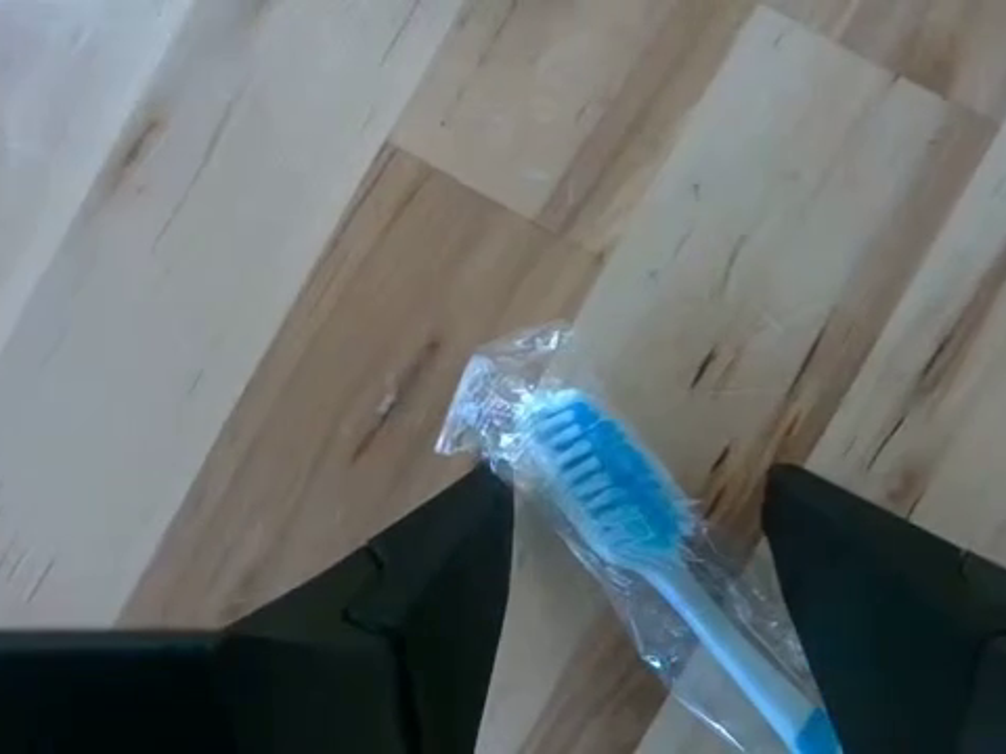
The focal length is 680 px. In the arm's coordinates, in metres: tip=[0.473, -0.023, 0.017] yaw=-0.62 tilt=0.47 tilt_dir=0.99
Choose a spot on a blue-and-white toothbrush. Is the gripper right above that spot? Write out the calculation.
Blue-and-white toothbrush: at (619, 495)
Where the gripper would land: (640, 500)
Gap right in the image: about -0.004 m
Gap up in the image: about 0.001 m
Image right, in the arm's axes = (cos(yaw), sin(yaw)) = (cos(-0.62), sin(-0.62)) = (0.814, -0.581)
Image up, in the arm's axes = (-sin(yaw), cos(yaw)) = (0.581, 0.814)
Move = gap right * image right + gap up * image up = -0.004 * (0.814, -0.581) + 0.001 * (0.581, 0.814) = (-0.003, 0.003) m
Target = tip + move = (0.473, -0.023) + (-0.003, 0.003) = (0.470, -0.020) m
Distance to move = sqrt((-0.003)^2 + 0.003^2) = 0.004 m
Lined up (within 0.02 m)? 0.004 < 0.02, so yes
